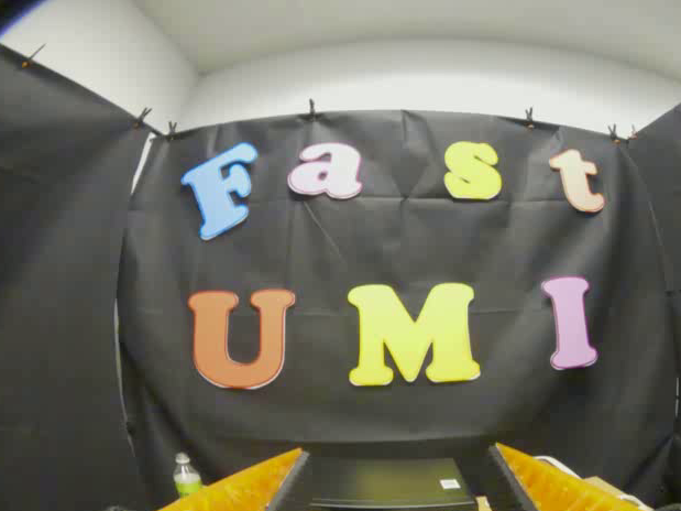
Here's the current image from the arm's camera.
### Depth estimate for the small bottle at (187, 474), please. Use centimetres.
Seen from the camera, the small bottle at (187, 474) lies at a depth of 57 cm.

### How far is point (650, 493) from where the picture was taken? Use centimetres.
The camera is separated from point (650, 493) by 58 cm.

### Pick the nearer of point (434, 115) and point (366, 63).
Weighing point (434, 115) against point (366, 63) for camera distance, the nearer is point (434, 115).

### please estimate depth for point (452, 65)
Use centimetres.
The camera depth at point (452, 65) is 154 cm.

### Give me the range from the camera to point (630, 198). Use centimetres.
The camera is separated from point (630, 198) by 101 cm.

